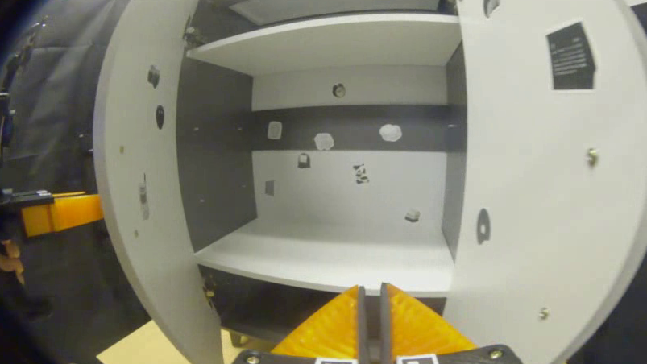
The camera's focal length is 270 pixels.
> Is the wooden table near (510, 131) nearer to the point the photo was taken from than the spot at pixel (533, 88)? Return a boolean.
Not visible.
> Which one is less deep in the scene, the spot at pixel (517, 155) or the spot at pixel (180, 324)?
spot at pixel (517, 155)
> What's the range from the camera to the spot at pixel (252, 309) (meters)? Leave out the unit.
0.492
